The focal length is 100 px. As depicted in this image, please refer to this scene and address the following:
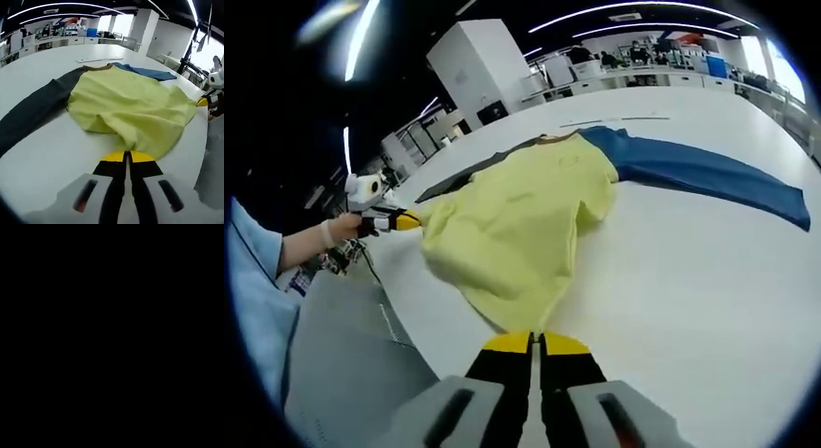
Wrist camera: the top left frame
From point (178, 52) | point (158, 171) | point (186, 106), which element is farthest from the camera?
point (178, 52)

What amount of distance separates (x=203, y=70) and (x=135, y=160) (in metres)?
1.01

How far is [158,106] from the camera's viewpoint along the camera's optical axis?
0.23m

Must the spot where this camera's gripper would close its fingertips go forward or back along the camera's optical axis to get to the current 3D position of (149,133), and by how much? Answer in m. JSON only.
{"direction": "forward", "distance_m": 0.026}

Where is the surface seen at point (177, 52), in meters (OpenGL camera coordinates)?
(2.953, 2.776, -3.180)

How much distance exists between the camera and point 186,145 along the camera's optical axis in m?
0.17

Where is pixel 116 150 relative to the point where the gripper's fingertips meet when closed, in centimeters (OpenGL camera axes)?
(-1.1, -1.3, -2.2)

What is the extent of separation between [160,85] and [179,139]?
0.807 feet

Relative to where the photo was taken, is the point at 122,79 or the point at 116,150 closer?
the point at 116,150

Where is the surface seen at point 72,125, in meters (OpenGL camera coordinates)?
(-0.072, -0.024, -0.169)

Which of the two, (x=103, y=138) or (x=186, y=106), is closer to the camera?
(x=103, y=138)

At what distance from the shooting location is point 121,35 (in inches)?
139.35

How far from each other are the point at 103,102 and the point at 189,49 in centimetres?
108.1

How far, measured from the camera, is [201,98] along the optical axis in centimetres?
25.2

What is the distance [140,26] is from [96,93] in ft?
15.15

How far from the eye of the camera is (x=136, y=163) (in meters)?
0.08

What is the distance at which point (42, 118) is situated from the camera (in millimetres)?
162

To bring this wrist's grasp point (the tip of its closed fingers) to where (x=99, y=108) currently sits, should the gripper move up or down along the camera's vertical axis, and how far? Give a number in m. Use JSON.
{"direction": "up", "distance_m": 0.053}

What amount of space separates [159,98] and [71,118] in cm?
24.6

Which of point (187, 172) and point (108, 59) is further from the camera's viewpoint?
point (108, 59)

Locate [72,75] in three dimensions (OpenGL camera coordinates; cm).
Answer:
(-12.9, 11.5, -28.4)

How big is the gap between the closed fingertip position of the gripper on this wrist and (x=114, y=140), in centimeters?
3.7

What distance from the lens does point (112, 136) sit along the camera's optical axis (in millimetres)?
164

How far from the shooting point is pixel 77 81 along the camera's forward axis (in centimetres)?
26.6

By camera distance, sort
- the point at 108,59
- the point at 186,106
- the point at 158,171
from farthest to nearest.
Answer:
the point at 108,59, the point at 186,106, the point at 158,171

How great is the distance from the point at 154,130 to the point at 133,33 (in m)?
4.79

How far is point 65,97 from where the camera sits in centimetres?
19.1
